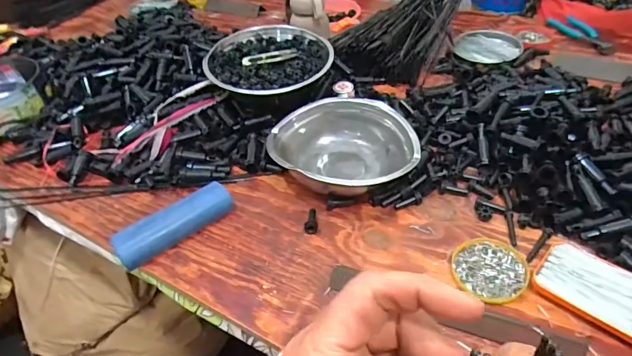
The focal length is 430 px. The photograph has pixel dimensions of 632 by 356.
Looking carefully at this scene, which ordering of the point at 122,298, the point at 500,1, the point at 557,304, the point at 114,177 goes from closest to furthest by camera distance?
1. the point at 557,304
2. the point at 114,177
3. the point at 122,298
4. the point at 500,1

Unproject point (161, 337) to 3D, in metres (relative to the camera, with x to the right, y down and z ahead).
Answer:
(-0.345, 0.357, 0.972)

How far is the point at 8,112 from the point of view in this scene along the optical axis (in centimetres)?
83.4

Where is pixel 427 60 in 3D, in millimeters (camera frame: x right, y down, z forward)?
(219, -229, 850)

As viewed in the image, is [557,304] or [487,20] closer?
[557,304]

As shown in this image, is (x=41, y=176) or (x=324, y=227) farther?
(x=41, y=176)

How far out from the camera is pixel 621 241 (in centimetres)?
50.5

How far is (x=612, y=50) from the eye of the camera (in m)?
0.86

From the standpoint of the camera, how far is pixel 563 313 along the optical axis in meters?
0.46

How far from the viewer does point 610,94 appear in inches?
29.02

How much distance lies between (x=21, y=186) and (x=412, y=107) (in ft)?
2.22

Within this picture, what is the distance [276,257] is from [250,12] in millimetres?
822

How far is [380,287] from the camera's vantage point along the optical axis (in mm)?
179

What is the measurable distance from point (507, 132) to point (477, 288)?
25.7cm

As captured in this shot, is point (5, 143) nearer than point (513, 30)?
Yes

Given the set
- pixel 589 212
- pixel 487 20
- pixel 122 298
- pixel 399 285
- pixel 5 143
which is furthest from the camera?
pixel 487 20

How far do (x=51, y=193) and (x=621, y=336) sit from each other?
782 mm

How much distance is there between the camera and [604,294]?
0.46 m

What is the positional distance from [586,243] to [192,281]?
1.595ft

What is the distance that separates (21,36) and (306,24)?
769 mm

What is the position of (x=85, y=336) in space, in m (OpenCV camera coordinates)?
(-0.519, 0.357, 0.978)

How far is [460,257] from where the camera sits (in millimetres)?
530

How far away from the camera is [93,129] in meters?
0.80
